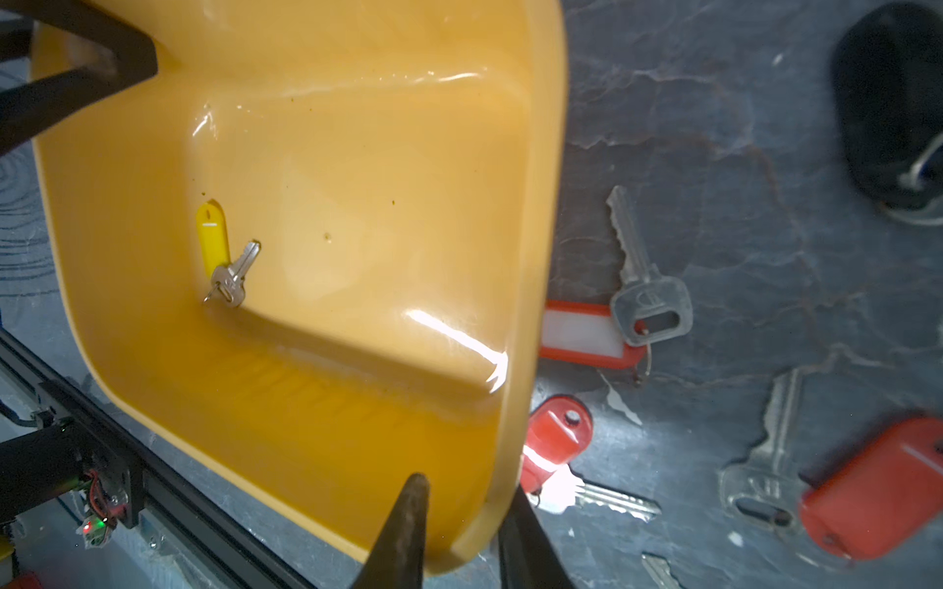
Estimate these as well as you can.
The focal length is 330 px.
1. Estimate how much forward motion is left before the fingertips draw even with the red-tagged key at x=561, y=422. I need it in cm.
3.8
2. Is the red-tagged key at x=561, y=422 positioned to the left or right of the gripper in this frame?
right
